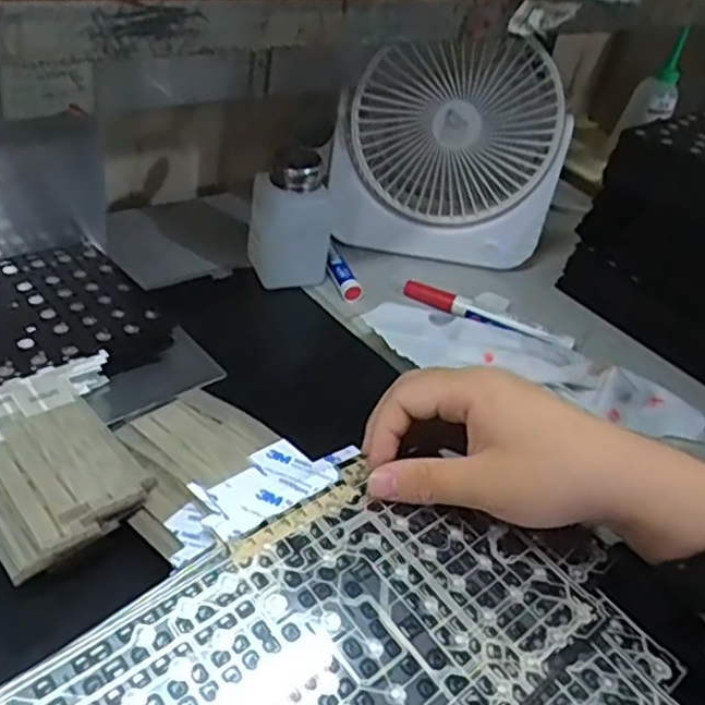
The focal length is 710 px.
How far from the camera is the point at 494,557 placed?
334 millimetres

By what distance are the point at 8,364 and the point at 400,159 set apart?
35.5 centimetres

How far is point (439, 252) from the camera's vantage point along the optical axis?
63.7 cm

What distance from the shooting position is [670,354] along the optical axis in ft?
1.878

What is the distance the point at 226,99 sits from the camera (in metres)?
0.673

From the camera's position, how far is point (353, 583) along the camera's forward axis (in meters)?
0.309

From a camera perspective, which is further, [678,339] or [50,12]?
[678,339]

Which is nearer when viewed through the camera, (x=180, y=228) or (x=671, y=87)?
(x=180, y=228)

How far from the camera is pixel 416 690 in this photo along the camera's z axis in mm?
280

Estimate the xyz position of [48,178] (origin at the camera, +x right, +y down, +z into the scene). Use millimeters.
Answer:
(-226, -129, 527)

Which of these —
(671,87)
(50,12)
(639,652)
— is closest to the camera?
(50,12)

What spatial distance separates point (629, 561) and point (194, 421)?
0.766 ft

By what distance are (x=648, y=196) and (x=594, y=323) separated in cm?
11.9

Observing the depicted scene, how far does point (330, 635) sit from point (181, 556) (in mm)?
76

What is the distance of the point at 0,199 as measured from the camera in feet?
1.708

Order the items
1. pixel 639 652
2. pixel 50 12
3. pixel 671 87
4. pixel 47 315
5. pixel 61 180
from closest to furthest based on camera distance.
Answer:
pixel 50 12 → pixel 639 652 → pixel 47 315 → pixel 61 180 → pixel 671 87

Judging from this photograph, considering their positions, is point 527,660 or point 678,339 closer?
point 527,660

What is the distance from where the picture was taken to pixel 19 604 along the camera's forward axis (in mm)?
331

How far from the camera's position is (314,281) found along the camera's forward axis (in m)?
0.578

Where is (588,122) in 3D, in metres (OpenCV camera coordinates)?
(0.349, -0.340, 1.045)

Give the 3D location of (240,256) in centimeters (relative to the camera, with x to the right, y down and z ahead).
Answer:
(-9.4, -8.0, 59.3)

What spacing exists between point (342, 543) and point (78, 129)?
0.371m

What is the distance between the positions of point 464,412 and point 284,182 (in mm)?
264
